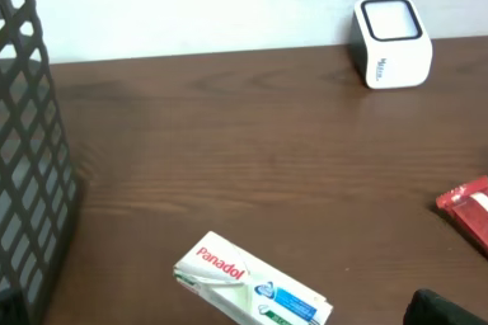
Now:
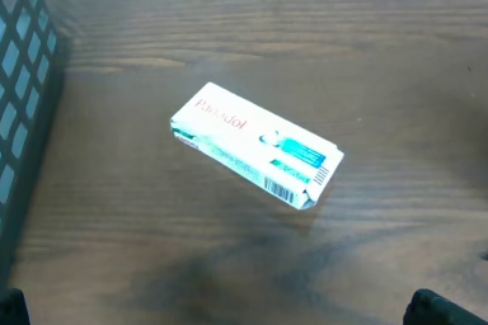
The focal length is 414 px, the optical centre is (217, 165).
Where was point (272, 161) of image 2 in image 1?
[267, 313]
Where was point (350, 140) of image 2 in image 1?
[339, 290]
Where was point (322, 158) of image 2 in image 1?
[312, 310]
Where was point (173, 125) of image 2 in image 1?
[176, 271]
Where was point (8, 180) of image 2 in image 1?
hidden
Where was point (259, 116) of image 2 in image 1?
[255, 266]
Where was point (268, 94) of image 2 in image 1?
[263, 242]
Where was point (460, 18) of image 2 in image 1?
[432, 175]
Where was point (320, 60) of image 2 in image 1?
[310, 210]
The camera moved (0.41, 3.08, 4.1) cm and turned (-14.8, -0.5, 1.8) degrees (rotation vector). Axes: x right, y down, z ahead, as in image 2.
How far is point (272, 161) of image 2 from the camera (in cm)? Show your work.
Match in image 1: (267, 313)
Lens distortion: small
Without the rotation = (267, 313) rotated by (14.8, 0.5, -1.8) degrees = (271, 199)
Shift in y = 199 − 161 = 38 px
Pixels from centre = 199 − 165 = 34 px
Depth = (focal length × move down − pixels from centre × move ahead) / shift = (414 × 3.08 − 34 × 4.1) / 38 = (1275.12 − 139.4) / 38 = 1135.72 / 38 = 29.9 cm
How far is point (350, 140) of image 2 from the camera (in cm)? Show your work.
Match in image 1: (339, 290)
Lens distortion: small
Without the rotation = (339, 290) rotated by (14.8, 0.5, -1.8) degrees = (340, 176)
Shift in y = 176 − 140 = 36 px
Pixels from centre = 176 − 165 = 11 px
Depth = (focal length × move down − pixels from centre × move ahead) / shift = (414 × 3.08 − 11 × 4.1) / 36 = (1275.12 − 45.1) / 36 = 1230.02 / 36 = 34.2 cm
